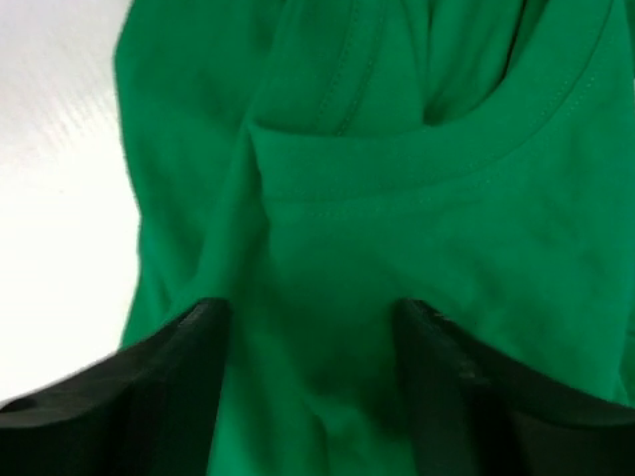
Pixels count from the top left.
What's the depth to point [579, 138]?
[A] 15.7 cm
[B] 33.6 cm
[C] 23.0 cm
A
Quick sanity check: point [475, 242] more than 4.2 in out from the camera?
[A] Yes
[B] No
A
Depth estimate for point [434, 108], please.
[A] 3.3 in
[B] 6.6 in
B
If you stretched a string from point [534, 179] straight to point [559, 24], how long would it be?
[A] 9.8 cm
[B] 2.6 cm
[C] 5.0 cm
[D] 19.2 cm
C
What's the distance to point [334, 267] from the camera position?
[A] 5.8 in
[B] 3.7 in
A
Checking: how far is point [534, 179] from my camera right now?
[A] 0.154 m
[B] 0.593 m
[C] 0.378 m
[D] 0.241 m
A
